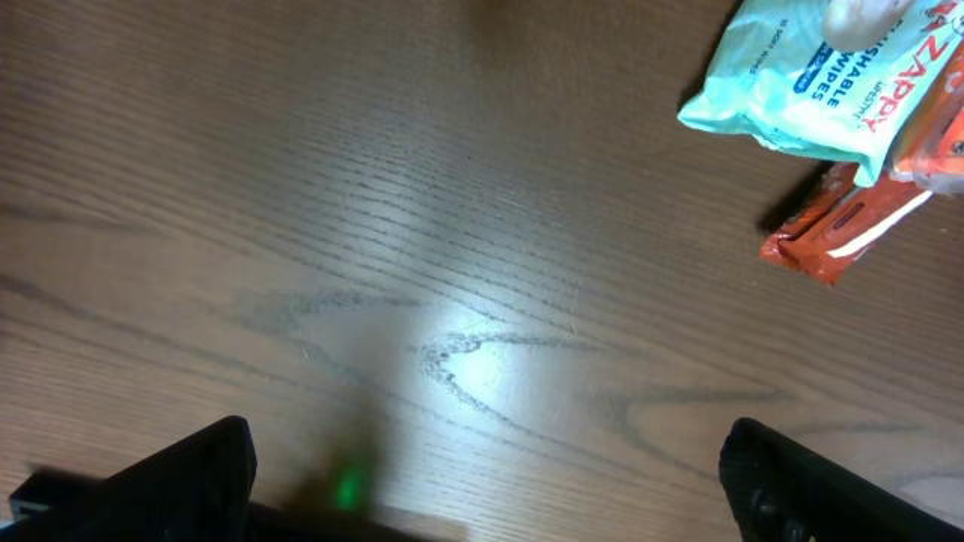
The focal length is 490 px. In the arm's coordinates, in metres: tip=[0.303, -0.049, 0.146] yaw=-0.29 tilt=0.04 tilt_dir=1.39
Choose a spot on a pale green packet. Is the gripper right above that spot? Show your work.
Pale green packet: pixel (818, 100)
Going straight down, the gripper lands at: (486, 208)
Offset right in the image: about 0.126 m
Offset up in the image: about 0.056 m
Image right, in the arm's axes = (cos(yaw), sin(yaw)) = (cos(-0.29), sin(-0.29)) = (0.958, -0.286)
Image up, in the arm's axes = (-sin(yaw), cos(yaw)) = (0.286, 0.958)
Move = offset right * image right + offset up * image up = 0.126 * (0.958, -0.286) + 0.056 * (0.286, 0.958) = (0.137, 0.018) m
Target = tip + move = (0.303, -0.049) + (0.137, 0.018) = (0.440, -0.031) m
Length of the move = sqrt(0.137^2 + 0.018^2) = 0.138 m
Lined up (within 0.02 m)? 0.138 >= 0.02, so no
